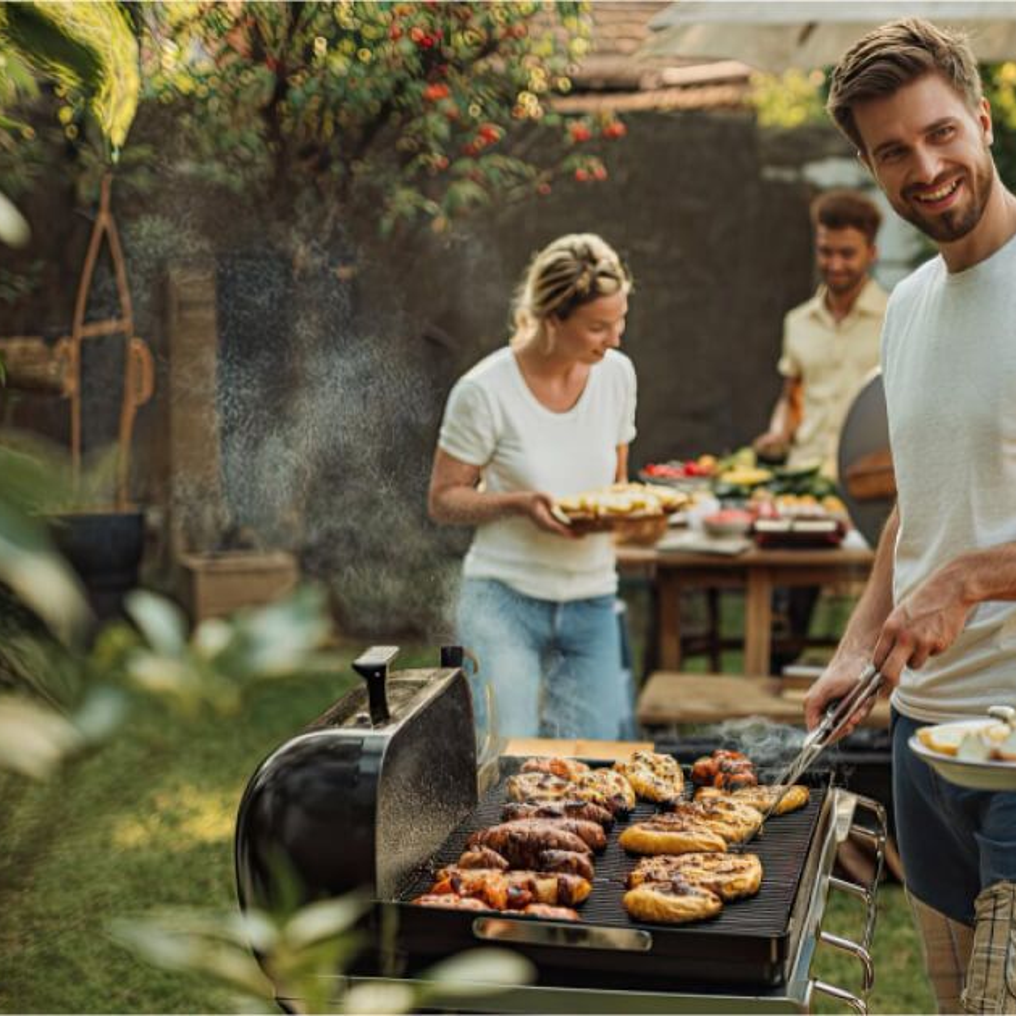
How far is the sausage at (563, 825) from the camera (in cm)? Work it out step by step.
Edges: (503, 823), (605, 848)
Physical size ≈ 18.8 cm
Apparent size = √((605 - 503)² + (848 - 823)²) = 105 px
Focal length ≈ 1550 px
Distance from the camera = focal length · physical size / apparent size = 1550 · 18.8 / 105 = 277.5 cm
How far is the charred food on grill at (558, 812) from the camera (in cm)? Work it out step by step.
Edges: (502, 808), (613, 815)
Physical size ≈ 20.5 cm
Apparent size = √((613 - 502)² + (815 - 808)²) = 111 px
Distance from the camera = focal length · physical size / apparent size = 1550 · 20.5 / 111 = 286.3 cm
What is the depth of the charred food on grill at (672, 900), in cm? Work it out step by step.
Edges: (620, 899), (724, 906)
Physical size ≈ 15.7 cm
Apparent size = √((724 - 620)² + (906 - 899)²) = 104 px
Distance from the camera = focal length · physical size / apparent size = 1550 · 15.7 / 104 = 234.0 cm
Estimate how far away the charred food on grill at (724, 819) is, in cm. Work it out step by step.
Edges: (679, 803), (761, 831)
Physical size ≈ 16.0 cm
Apparent size = √((761 - 679)² + (831 - 803)²) = 87 px
Distance from the camera = focal length · physical size / apparent size = 1550 · 16.0 / 87 = 285.1 cm
